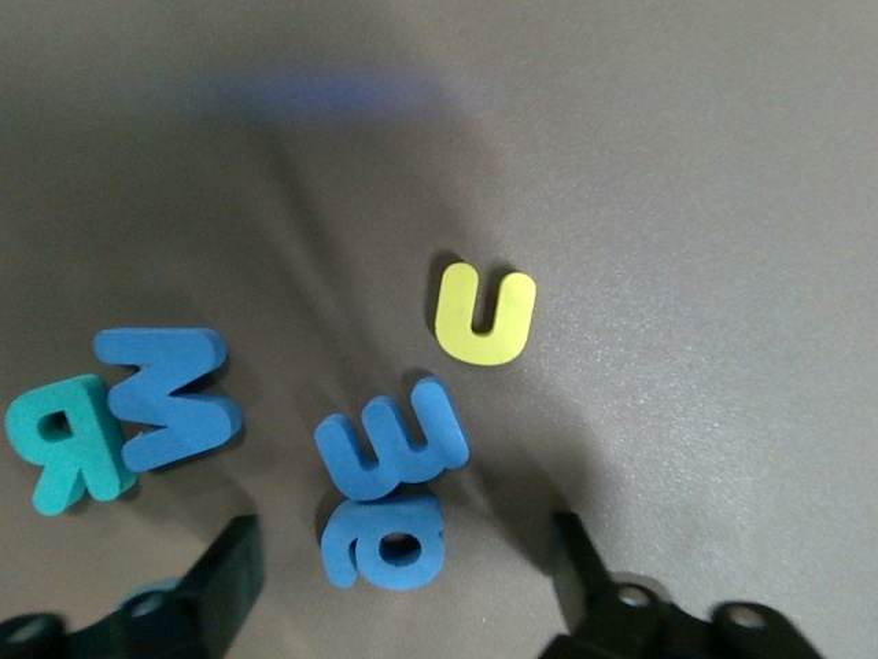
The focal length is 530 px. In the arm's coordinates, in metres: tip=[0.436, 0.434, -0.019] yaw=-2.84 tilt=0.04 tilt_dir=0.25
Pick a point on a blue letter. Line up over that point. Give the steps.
Blue letter: at (196, 422)
Going straight down, the gripper lands at: (407, 525)
Gap right in the image ≈ -0.052 m
Gap up in the image ≈ 0.039 m
Image right, in the arm's axes = (cos(yaw), sin(yaw)) = (cos(-2.84), sin(-2.84)) = (-0.955, -0.297)
Image up, in the arm's axes = (-sin(yaw), cos(yaw)) = (0.297, -0.955)
Move = gap right × image right + gap up × image up = -0.052 × (-0.955, -0.297) + 0.039 × (0.297, -0.955) = (0.061, -0.022) m
New position = tip + move = (0.436, 0.434) + (0.061, -0.022) = (0.497, 0.412) m
Distance to move = √(0.061² + (-0.022)²) = 0.065 m
Lined up before moving (within 0.02 m)? 0.065 ≥ 0.02, so no
